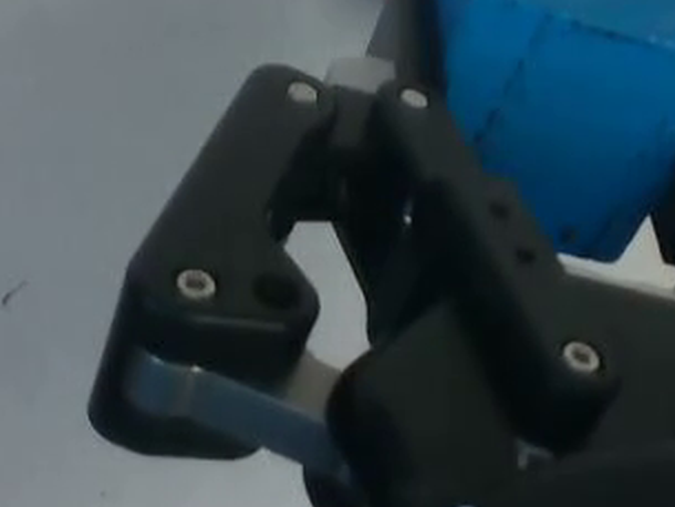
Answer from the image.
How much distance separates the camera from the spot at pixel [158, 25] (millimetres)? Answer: 435 millimetres.
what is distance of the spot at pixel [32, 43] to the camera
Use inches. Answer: 17.2 inches.
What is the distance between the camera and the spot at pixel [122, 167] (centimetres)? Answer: 47.1 centimetres.
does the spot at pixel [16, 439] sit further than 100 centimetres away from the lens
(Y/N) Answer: N.
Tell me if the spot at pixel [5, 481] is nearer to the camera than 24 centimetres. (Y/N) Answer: N.
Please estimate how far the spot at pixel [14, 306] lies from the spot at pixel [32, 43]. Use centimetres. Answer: 11.8 centimetres.
